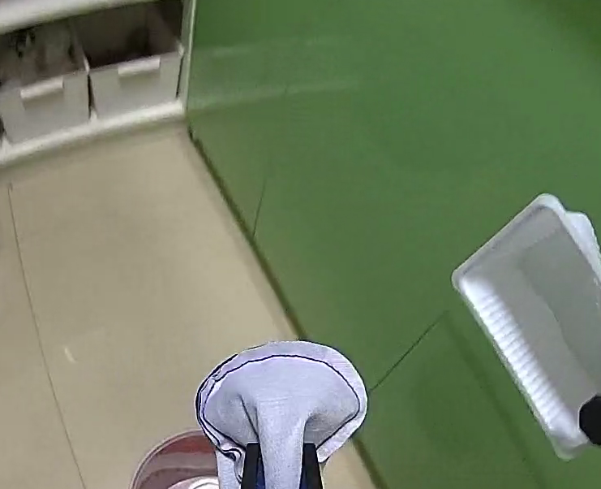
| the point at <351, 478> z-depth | 78.8cm |
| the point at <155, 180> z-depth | 110.8cm |
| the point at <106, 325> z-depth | 87.5cm |
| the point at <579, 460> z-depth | 37.4cm |
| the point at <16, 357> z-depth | 79.9cm |
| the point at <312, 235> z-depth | 75.8cm |
